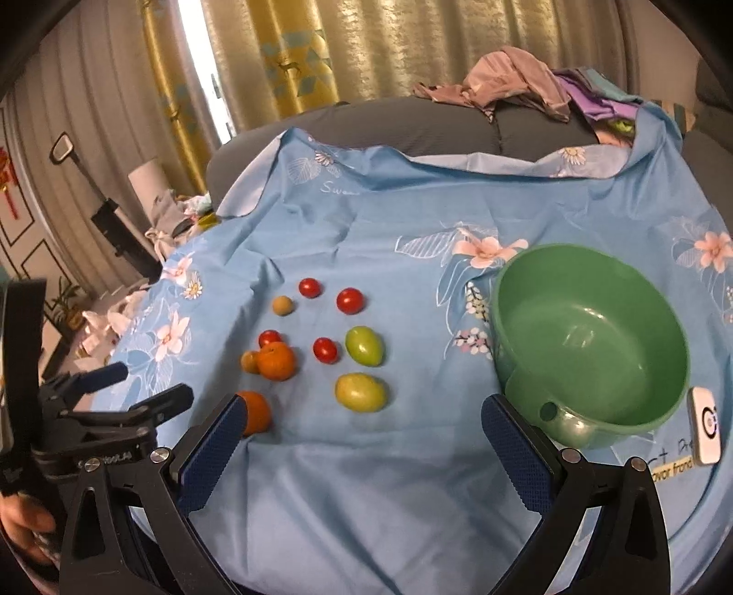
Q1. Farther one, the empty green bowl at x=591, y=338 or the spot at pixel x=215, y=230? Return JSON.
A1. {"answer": "spot at pixel x=215, y=230"}

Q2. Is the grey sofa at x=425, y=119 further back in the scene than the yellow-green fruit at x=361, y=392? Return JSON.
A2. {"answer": true}

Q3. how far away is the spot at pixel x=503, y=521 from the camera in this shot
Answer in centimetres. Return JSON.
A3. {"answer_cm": 14.5}

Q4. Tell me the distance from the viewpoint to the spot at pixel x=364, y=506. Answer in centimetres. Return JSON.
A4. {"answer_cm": 17.6}

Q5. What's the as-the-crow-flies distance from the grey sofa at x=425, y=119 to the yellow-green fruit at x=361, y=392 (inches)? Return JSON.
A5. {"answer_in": 23.3}

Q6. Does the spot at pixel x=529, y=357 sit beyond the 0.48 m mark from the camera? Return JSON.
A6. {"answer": false}

